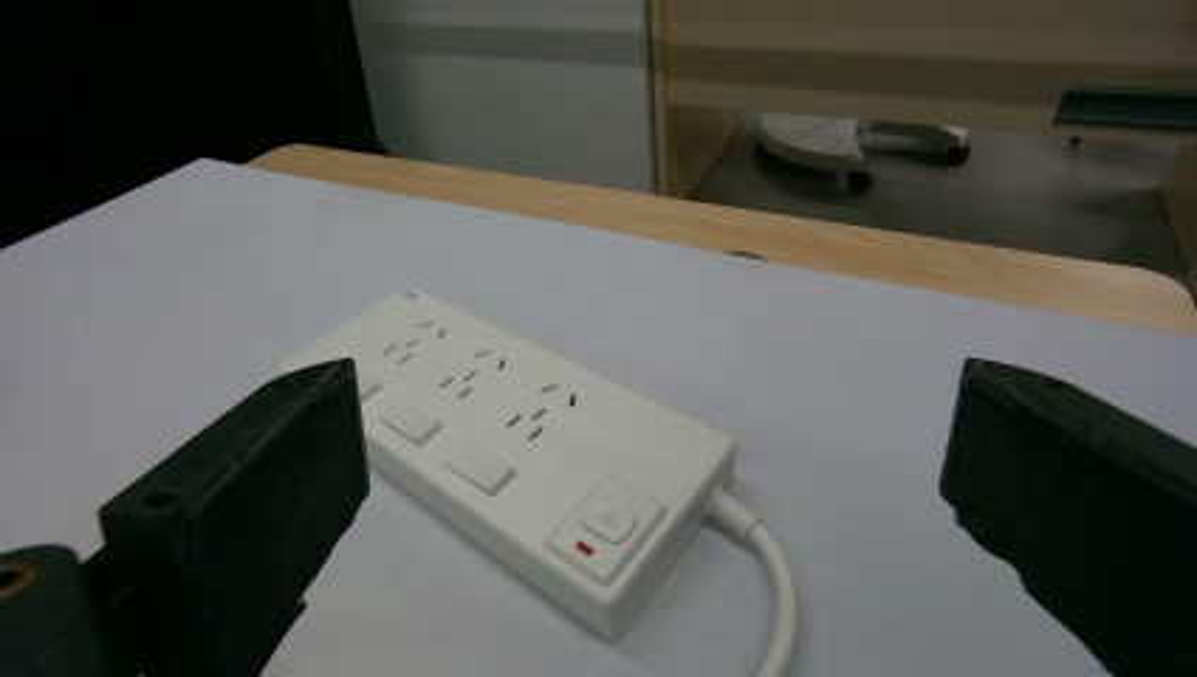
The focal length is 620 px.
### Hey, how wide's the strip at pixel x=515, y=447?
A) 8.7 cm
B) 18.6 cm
A)

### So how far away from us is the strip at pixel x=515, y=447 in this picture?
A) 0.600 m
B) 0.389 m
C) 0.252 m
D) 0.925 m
C)

